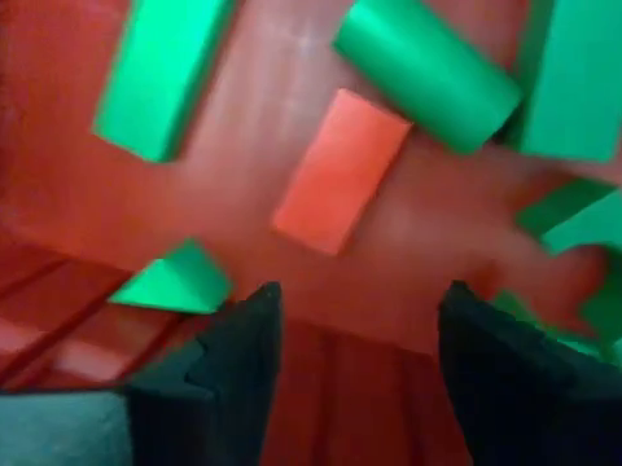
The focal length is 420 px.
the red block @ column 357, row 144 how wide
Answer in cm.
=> 2.9 cm.
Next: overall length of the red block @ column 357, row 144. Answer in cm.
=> 5.9 cm.
